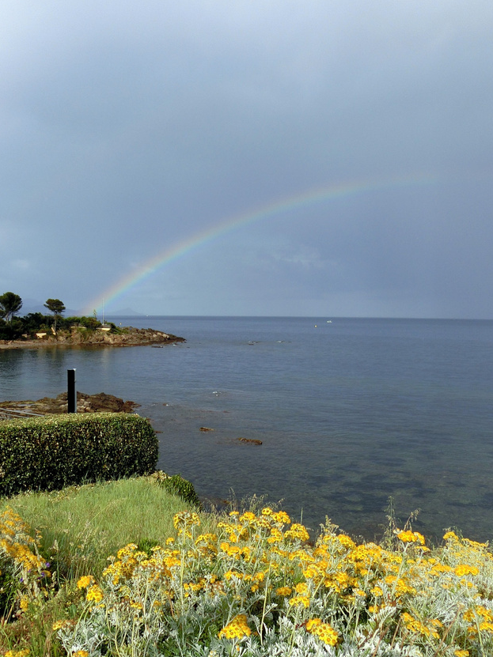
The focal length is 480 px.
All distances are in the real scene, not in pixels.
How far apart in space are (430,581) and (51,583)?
3714 mm

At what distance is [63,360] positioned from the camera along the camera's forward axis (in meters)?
65.6

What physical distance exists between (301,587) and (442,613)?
1.60 meters

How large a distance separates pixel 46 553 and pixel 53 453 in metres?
7.23

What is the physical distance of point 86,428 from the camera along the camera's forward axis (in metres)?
12.6

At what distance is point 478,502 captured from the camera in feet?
56.7

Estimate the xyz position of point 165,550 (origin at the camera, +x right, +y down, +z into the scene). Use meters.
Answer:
(-0.69, 1.91, 3.98)

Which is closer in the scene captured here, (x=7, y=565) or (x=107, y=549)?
(x=7, y=565)

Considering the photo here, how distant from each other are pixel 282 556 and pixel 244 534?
115 cm

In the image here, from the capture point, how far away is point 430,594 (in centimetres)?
420

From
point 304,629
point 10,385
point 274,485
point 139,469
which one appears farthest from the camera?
point 10,385

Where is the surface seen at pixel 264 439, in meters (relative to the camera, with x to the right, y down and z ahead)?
(0.92, 5.90, 24.93)

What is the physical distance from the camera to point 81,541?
228 inches

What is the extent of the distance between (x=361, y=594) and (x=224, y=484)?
15147 mm

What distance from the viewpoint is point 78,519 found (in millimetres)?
6831

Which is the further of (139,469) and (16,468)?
(139,469)

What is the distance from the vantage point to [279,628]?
346cm

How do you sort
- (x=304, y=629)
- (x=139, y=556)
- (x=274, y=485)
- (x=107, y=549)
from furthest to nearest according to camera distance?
(x=274, y=485)
(x=107, y=549)
(x=139, y=556)
(x=304, y=629)

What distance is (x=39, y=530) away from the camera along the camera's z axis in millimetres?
5818

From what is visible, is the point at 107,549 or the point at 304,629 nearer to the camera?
the point at 304,629

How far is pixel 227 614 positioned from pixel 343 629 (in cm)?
87

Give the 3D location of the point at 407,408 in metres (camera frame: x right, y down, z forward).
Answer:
(11.81, 6.03, 35.73)

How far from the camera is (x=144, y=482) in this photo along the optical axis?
37.1 feet
